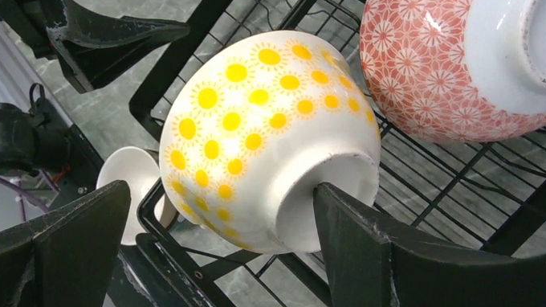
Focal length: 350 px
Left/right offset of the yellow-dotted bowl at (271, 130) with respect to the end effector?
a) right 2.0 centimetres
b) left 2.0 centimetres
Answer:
a)
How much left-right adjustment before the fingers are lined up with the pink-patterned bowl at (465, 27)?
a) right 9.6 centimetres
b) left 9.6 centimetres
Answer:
a)
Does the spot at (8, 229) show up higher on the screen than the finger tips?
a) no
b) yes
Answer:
a)
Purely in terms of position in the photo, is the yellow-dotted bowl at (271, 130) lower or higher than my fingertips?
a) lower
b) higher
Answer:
b)
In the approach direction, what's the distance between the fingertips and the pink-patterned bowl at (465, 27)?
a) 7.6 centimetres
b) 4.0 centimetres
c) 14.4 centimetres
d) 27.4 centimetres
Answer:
b)
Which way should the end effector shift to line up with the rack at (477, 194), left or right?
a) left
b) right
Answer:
b)
